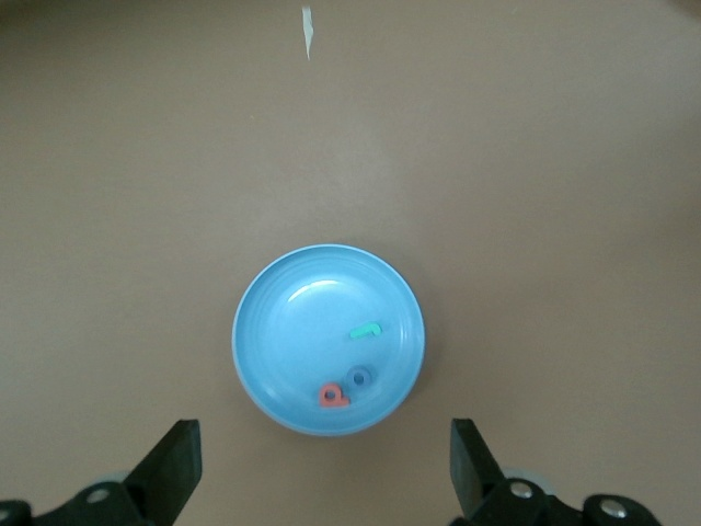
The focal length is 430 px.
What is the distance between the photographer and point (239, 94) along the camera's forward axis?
455 millimetres

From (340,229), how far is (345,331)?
110mm

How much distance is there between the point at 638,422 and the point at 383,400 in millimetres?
290

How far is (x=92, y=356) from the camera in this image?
45.5 centimetres

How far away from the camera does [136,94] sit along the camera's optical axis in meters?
0.452

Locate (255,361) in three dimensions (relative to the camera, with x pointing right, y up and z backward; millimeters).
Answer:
(-103, -98, -447)

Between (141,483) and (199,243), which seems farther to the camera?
(199,243)

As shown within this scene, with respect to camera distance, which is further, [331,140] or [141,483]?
[331,140]

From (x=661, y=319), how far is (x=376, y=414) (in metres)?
0.335

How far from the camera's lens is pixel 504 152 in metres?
0.463

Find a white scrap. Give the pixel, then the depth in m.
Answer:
(308, 31), 0.456 m

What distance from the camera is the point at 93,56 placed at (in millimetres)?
450

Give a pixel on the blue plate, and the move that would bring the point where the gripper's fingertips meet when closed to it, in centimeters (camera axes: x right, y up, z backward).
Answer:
(297,330), offset (-5.0, -0.5, -29.1)

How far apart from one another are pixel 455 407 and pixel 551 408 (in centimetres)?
10.8

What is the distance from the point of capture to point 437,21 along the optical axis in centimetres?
45.9

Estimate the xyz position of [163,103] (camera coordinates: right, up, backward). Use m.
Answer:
(-0.204, 0.177, -0.453)

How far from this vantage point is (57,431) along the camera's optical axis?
0.455 meters

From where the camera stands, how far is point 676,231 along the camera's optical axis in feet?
1.541

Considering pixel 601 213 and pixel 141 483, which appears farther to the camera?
pixel 601 213
